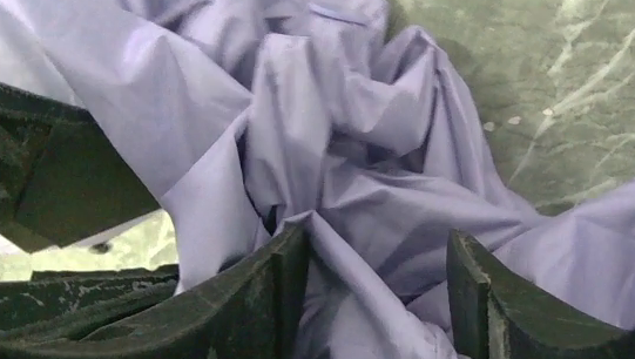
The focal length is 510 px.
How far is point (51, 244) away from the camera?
185mm

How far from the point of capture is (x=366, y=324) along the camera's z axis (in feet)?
0.417

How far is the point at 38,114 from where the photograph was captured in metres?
0.152

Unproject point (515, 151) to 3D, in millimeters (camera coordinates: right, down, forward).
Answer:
(77, -11, 190)

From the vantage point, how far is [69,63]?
152 millimetres

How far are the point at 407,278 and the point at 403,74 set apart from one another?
76mm

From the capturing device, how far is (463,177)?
17.5 cm

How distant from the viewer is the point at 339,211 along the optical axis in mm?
152

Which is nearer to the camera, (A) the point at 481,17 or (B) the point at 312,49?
(B) the point at 312,49

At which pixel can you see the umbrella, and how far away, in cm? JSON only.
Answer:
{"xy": [358, 180], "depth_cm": 15.6}

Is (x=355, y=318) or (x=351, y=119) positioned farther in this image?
(x=351, y=119)

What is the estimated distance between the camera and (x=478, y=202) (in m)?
0.160

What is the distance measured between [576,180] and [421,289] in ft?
0.233

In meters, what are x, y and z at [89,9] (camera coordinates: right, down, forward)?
(-0.068, -0.051, 0.164)

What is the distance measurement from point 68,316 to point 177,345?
0.212 feet

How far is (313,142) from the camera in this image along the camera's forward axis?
14.3 centimetres

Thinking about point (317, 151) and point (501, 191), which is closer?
point (317, 151)

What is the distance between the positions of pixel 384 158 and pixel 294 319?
0.202 feet
